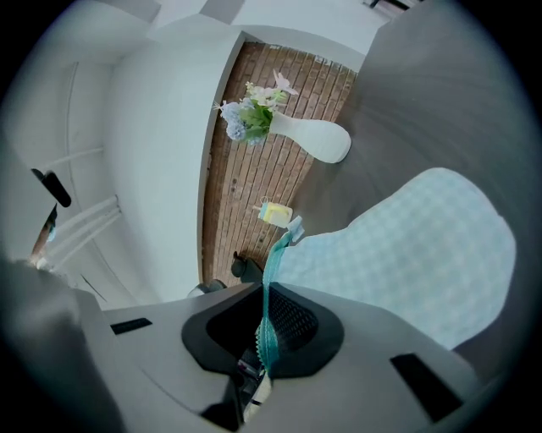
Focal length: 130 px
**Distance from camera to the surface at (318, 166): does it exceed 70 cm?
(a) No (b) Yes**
(a)

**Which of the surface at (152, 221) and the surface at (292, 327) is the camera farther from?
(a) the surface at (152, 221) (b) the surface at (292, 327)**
(a)

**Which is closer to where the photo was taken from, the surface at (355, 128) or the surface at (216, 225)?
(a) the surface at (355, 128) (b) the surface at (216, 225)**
(a)

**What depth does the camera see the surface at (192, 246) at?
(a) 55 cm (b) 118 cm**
(b)

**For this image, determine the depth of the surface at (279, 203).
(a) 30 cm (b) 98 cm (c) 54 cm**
(b)

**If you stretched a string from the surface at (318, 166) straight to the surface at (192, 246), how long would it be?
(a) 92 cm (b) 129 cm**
(b)

